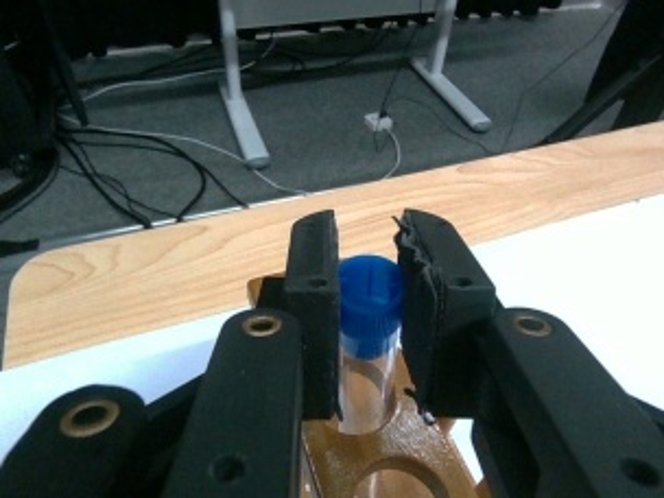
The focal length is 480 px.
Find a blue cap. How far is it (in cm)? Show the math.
Position in the image: (370, 274)
Opposite edges: (370, 256), (370, 357)
Apparent size = 357 - 256 = 101 px
True size ≈ 2.0 cm
Distance from the camera = focal length · true size / apparent size = 480 · 2.0 / 101 = 9.5 cm
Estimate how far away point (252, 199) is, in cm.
126.2
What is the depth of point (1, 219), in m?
1.17
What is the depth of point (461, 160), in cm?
141.6
